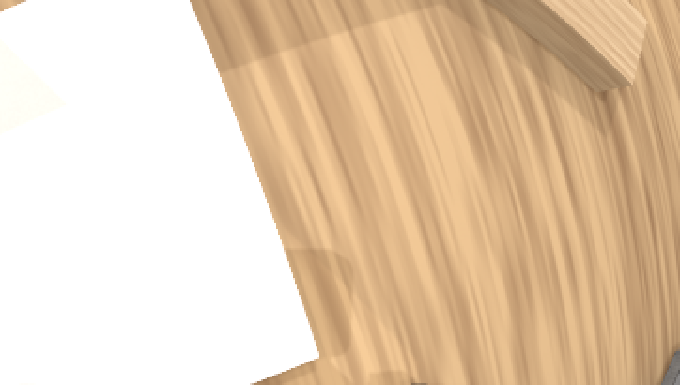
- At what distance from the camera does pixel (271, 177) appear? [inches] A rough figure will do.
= 5
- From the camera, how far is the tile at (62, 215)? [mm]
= 103
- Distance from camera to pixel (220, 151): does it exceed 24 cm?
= no
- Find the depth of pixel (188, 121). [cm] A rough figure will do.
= 11
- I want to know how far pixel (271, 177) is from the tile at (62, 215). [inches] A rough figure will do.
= 2
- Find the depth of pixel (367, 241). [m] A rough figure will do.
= 0.13
